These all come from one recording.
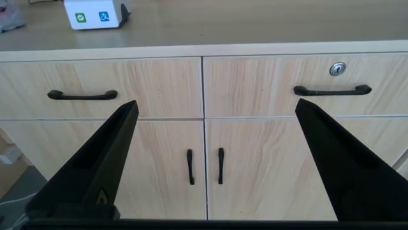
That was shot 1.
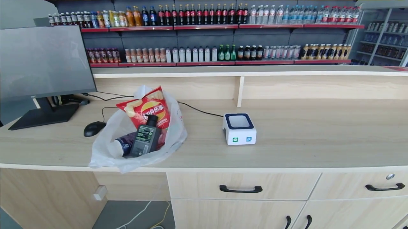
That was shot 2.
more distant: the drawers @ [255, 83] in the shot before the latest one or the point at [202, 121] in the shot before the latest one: point at [202, 121] in the shot before the latest one
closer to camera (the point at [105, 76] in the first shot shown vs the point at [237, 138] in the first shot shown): point at [105, 76] in the first shot shown
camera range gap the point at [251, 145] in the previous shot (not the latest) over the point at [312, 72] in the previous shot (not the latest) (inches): 4
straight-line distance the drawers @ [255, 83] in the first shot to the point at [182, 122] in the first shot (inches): 7
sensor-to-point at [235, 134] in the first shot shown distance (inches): 18
